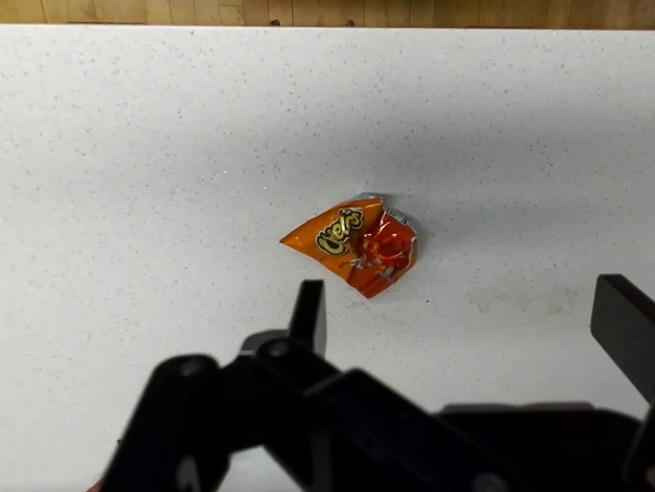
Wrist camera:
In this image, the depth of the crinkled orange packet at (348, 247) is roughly 0.490 m.
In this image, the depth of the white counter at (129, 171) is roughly 0.501 m.
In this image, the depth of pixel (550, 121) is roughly 0.481 m.
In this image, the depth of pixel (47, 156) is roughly 0.494 m.
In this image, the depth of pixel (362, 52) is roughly 0.454 m.
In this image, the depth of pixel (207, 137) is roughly 0.487 m.
